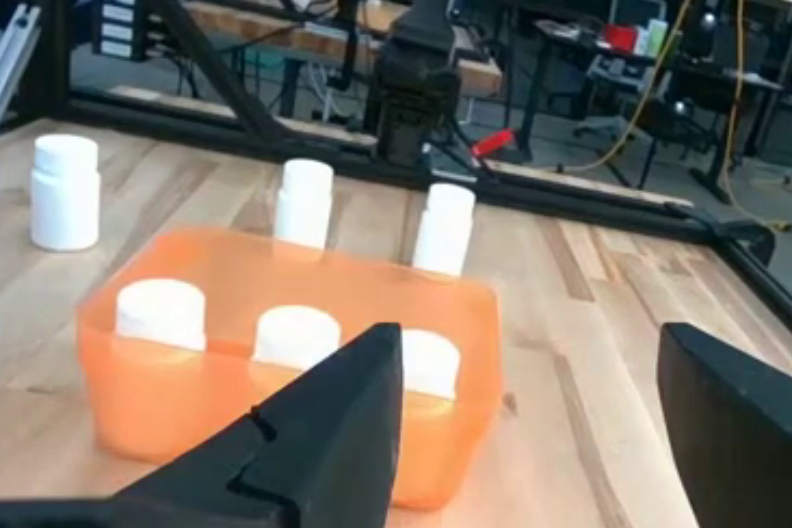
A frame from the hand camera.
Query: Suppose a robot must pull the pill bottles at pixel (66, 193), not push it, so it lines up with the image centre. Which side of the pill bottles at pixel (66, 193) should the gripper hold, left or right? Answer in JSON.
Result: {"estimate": "right"}
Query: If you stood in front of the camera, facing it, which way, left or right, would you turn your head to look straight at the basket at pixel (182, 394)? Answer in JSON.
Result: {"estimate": "right"}
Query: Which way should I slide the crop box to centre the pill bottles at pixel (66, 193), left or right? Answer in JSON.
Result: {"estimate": "left"}
